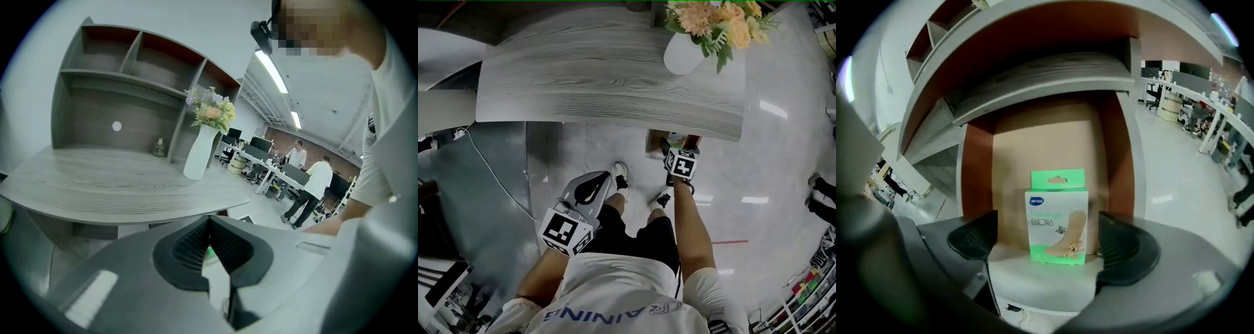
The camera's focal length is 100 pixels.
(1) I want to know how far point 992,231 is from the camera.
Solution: 6.1cm
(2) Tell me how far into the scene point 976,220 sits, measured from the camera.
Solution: 4.9cm
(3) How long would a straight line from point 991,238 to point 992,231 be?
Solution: 0.6cm
